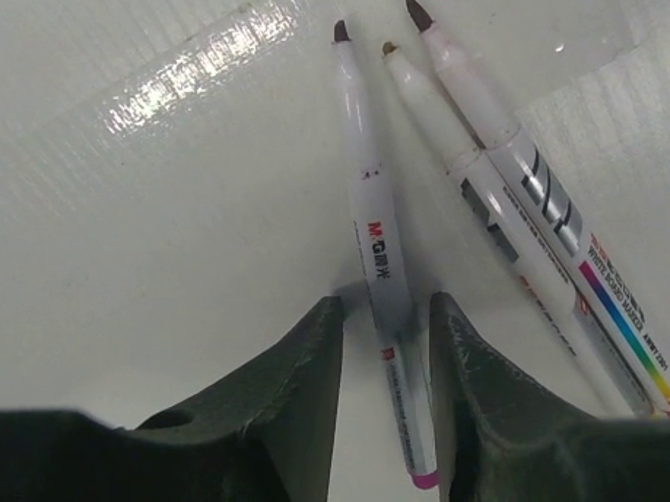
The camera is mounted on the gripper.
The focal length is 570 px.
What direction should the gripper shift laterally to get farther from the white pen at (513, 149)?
Left

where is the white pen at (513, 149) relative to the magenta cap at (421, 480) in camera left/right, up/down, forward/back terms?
2.0 cm right, 9.5 cm up, 4.5 cm back

